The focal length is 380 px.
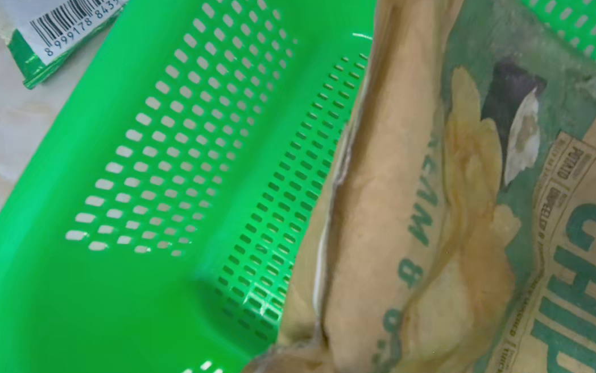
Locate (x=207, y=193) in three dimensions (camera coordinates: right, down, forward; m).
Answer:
(-0.046, 0.003, 0.215)

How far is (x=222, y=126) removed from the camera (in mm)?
202

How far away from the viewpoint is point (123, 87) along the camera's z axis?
6.28 inches

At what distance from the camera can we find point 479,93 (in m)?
0.15

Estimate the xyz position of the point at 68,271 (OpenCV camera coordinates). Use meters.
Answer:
(-0.088, 0.031, 0.173)

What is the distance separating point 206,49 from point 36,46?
164 mm

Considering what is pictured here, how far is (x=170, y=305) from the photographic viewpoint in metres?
0.22

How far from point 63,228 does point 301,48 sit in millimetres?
135

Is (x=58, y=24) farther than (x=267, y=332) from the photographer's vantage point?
Yes

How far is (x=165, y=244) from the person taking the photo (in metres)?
0.21

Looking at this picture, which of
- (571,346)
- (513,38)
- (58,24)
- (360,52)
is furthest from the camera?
(58,24)

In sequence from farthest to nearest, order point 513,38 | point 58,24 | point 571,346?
point 58,24 → point 571,346 → point 513,38

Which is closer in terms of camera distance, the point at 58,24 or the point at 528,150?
the point at 528,150

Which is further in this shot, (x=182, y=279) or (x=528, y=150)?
(x=182, y=279)

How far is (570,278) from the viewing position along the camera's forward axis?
0.17 metres

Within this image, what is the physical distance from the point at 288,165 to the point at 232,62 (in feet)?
0.21

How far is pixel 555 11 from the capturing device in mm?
142

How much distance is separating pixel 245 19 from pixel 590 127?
165mm

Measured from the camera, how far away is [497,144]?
153 millimetres

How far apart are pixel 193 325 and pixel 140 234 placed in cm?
5.5

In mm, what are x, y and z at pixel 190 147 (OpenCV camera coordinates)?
(-48, -18, 193)

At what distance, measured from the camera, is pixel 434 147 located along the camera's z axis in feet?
0.34

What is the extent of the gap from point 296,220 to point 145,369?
0.305 feet
